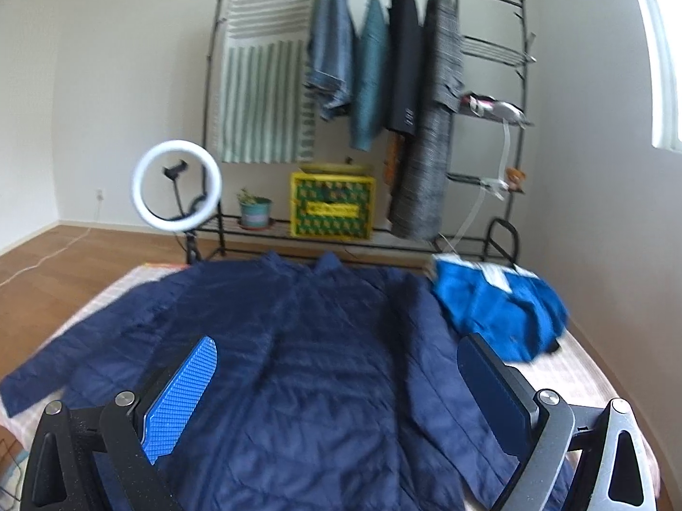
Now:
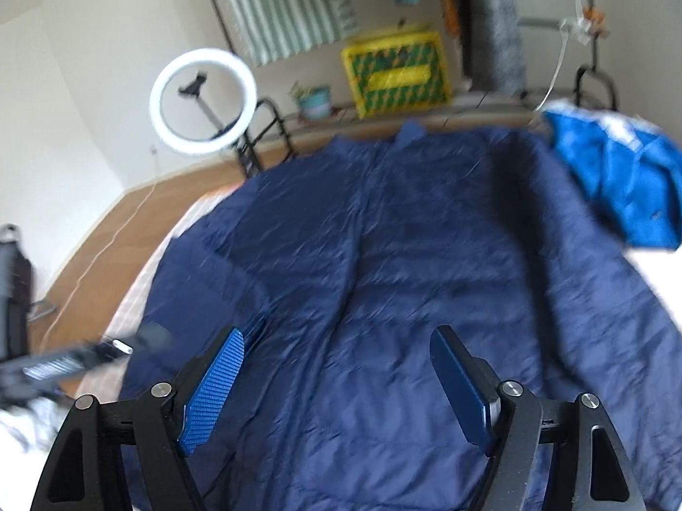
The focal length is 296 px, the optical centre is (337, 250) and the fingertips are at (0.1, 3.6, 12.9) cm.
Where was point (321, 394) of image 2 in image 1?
[247, 421]
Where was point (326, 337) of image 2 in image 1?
[250, 388]
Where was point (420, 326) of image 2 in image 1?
[314, 393]
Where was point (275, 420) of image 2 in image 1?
[213, 433]
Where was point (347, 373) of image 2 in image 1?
[265, 412]
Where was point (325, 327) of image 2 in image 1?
[249, 383]
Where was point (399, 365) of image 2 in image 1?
[299, 413]
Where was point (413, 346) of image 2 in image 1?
[308, 403]
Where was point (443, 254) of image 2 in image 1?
[336, 352]
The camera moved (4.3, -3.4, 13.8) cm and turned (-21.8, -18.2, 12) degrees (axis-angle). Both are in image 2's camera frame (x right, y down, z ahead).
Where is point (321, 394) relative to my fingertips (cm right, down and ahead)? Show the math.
In image 1: (247, 421)
Lens distortion: too large to triangulate
Depth: about 21.5 cm
Right of the camera: about -1.3 cm
Down from the camera: about 11.4 cm
Offset = (right, down, depth) - fingertips = (-1.3, 11.4, 21.5) - (0.1, 3.6, 12.9) = (-1.4, 7.8, 8.6) cm
Between the fingers? no
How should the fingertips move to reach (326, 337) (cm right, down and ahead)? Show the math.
In image 1: (250, 388)
Lens distortion: too large to triangulate
Depth: about 26.3 cm
Right of the camera: about -1.0 cm
Down from the camera: about 7.9 cm
Offset = (right, down, depth) - fingertips = (-1.0, 7.9, 26.3) - (0.1, 3.6, 12.9) = (-1.1, 4.3, 13.4) cm
Between the fingers? no
